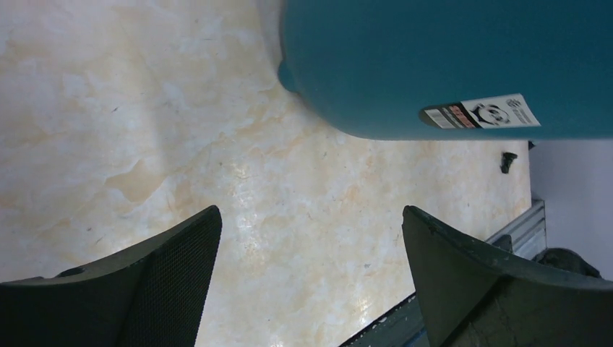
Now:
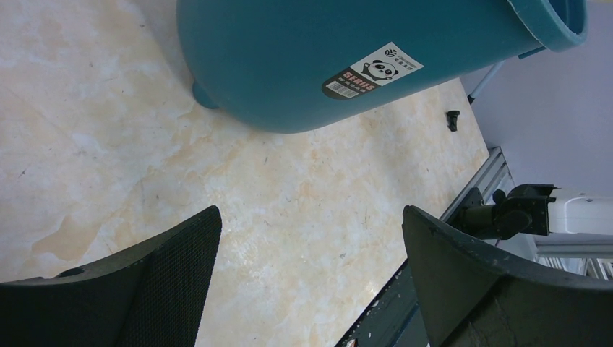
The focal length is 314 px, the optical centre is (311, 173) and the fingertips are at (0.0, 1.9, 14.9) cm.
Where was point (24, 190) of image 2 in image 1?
[113, 126]
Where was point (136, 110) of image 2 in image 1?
[224, 75]
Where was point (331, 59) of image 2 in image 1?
[444, 89]
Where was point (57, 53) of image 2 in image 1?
[171, 2]
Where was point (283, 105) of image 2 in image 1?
[369, 112]
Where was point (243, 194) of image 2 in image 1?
[295, 181]
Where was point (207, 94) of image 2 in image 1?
[292, 77]
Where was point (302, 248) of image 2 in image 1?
[333, 248]
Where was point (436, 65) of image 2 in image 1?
[554, 127]
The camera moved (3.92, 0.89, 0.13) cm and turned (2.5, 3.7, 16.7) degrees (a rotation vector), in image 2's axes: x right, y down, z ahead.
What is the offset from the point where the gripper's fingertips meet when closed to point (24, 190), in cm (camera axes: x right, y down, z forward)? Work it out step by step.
In image 1: (113, 126)
Lens distortion: small
Corrected for the turn = (113, 126) rotated by (-2.5, -3.7, -16.7) degrees = (81, 202)
Disparity in x = 81 - 24 = 57 px
Pixels from centre = 81 - 311 = -230 px
Depth = (focal length × move right - pixels from centre × move ahead) / disparity = (314 × 3.92 - (-230) × 0.13) / 57 = (1230.88 - (-29.9)) / 57 = 1260.78 / 57 = 22.1 cm
Right of the camera ≈ -20.5 cm
Down from the camera ≈ 1.2 cm
From the fingertips = (right, down, depth) - fingertips = (-20.5, 1.2, 22.1) - (0.0, 1.9, 14.9) = (-20.5, -0.7, 7.2) cm
Between the fingers? no
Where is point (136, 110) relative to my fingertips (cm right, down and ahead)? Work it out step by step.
In image 1: (224, 75)
Lens distortion: small
Corrected for the turn = (224, 75) rotated by (-2.5, -3.7, -16.7) degrees = (180, 120)
Disparity in x = 180 - 136 = 44 px
Pixels from centre = 180 - 311 = -131 px
Depth = (focal length × move right - pixels from centre × move ahead) / disparity = (314 × 3.92 - (-131) × 0.13) / 44 = (1230.88 - (-17.03)) / 44 = 1247.91 / 44 = 28.4 cm
Right of the camera ≈ -16.0 cm
Down from the camera ≈ -5.8 cm
From the fingertips = (right, down, depth) - fingertips = (-16.0, -5.8, 28.4) - (0.0, 1.9, 14.9) = (-16.0, -7.7, 13.5) cm
Between the fingers? no
